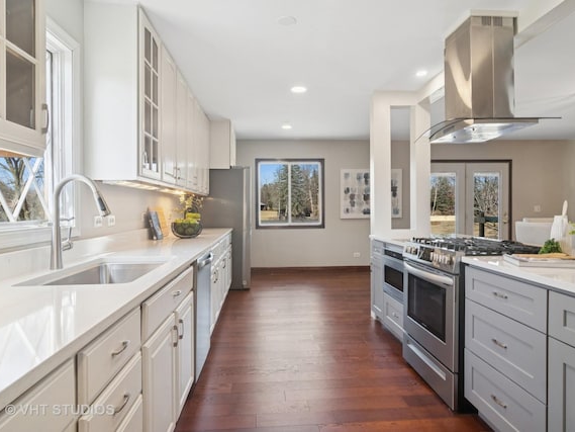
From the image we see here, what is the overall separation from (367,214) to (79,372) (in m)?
6.20

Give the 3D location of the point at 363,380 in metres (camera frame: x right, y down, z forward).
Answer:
(0.53, 1.14, 2.47)

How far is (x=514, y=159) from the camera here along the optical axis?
6778 millimetres

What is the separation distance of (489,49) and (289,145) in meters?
4.49

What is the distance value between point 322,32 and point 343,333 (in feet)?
8.53

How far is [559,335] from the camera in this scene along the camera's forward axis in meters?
1.40

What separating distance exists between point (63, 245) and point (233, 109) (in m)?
3.28

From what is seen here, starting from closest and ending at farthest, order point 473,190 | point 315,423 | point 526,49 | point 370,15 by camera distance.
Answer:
point 315,423
point 370,15
point 526,49
point 473,190

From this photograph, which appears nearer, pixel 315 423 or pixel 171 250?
pixel 315 423

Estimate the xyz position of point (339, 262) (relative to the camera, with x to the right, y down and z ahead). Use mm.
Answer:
(986, 886, 6779)

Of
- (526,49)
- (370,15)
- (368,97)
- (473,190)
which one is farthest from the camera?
(473,190)

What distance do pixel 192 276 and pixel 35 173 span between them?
3.35 feet

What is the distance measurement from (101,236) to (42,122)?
134cm

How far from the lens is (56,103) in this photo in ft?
6.98

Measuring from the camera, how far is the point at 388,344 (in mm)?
3116

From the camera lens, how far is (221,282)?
3.91 meters

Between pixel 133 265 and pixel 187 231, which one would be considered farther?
pixel 187 231

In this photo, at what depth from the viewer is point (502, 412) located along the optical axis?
1734mm

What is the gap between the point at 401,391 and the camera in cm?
233

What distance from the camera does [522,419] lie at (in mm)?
1591

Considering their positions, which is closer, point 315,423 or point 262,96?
point 315,423

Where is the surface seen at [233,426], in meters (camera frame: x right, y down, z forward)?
(-0.29, 1.15, 1.96)

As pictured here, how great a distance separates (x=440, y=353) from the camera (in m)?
2.21
